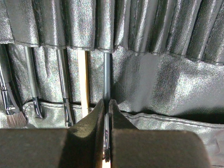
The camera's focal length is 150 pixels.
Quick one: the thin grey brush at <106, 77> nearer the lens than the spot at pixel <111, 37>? No.
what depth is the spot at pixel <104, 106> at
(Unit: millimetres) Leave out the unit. 119
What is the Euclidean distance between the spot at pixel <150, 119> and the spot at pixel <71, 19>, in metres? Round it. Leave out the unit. 0.12
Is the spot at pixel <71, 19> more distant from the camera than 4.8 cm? Yes.
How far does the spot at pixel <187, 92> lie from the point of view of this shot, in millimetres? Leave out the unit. 134
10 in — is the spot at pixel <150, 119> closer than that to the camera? Yes.
